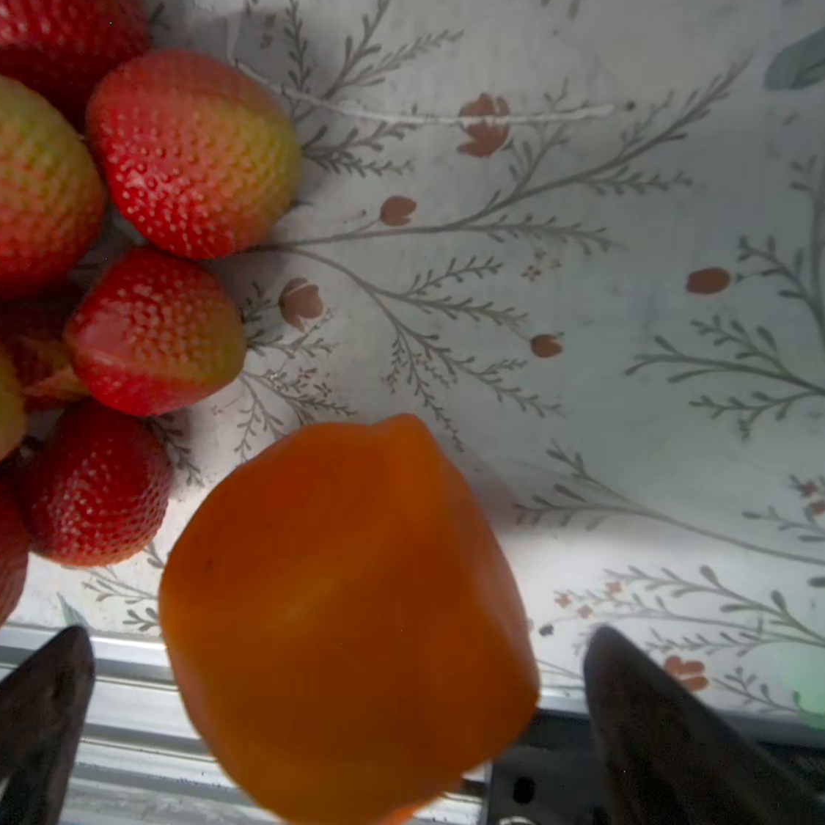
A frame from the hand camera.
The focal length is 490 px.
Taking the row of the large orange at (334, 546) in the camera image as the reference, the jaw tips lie below it.
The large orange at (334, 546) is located 2.8 cm from the end effector's fingertips.
